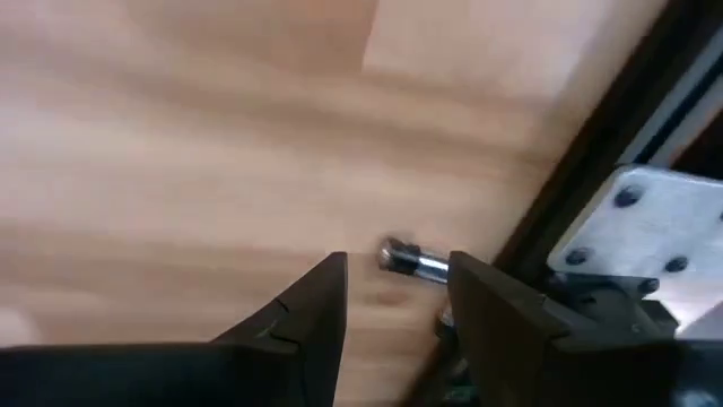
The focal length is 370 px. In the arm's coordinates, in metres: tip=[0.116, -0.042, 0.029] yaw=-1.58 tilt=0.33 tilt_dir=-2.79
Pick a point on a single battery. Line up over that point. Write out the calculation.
Single battery: at (412, 260)
Spot straight below the gripper: (383, 184)
Error right in the image: about 0.013 m
Error up in the image: about -0.037 m
Image right, in the arm's axes = (cos(yaw), sin(yaw)) = (cos(-1.58), sin(-1.58)) = (-0.009, -1.000)
Image up, in the arm's axes = (-sin(yaw), cos(yaw)) = (1.000, -0.009)
Move = error right * image right + error up * image up = 0.013 * (-0.009, -1.000) + (-0.037) * (1.000, -0.009) = (-0.037, -0.013) m
Goal = tip + move = (0.116, -0.042) + (-0.037, -0.013) = (0.079, -0.055) m
Distance to move = sqrt((-0.037)^2 + (-0.013)^2) = 0.039 m
Already lined up (within 0.02 m)? 0.039 >= 0.02, so no
